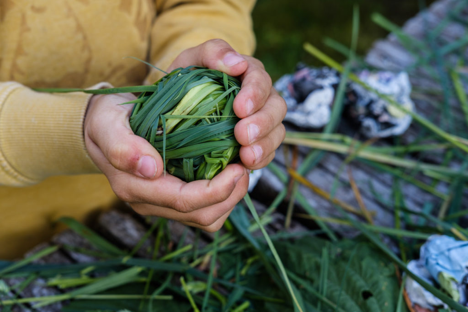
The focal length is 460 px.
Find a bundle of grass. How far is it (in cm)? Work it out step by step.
Location: (184, 120)
Opposite edges: (36, 89), (239, 145)
Size in pixels = sqrt((239 - 36)^2 + (145 - 89)^2) = 211 px
Physical size: about 12.1 cm
Distance = focal length * physical size / size in pixels = 460 * 12.1 / 211 = 26.4 cm
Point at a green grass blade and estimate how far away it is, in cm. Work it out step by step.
Location: (273, 252)
Opposite edges: (246, 194), (301, 311)
Size in pixels = sqrt((301 - 246)^2 + (311 - 194)^2) = 129 px
Physical size: about 8.1 cm
Distance = focal length * physical size / size in pixels = 460 * 8.1 / 129 = 28.9 cm
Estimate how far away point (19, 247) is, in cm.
40.7
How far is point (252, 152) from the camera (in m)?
0.263
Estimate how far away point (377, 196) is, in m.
0.408
